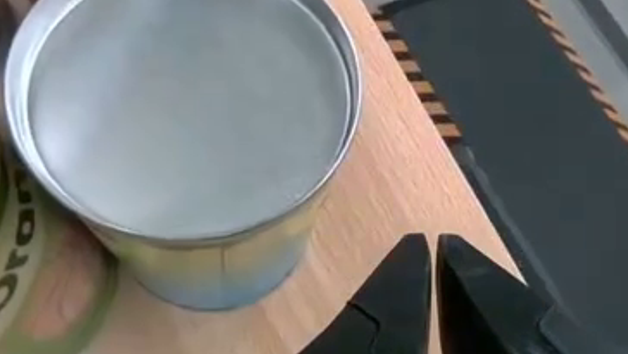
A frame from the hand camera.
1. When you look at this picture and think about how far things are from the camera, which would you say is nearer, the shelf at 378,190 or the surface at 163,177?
the surface at 163,177
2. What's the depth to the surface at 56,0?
0.129 meters
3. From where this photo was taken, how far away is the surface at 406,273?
0.085 meters
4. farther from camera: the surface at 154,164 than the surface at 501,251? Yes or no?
no
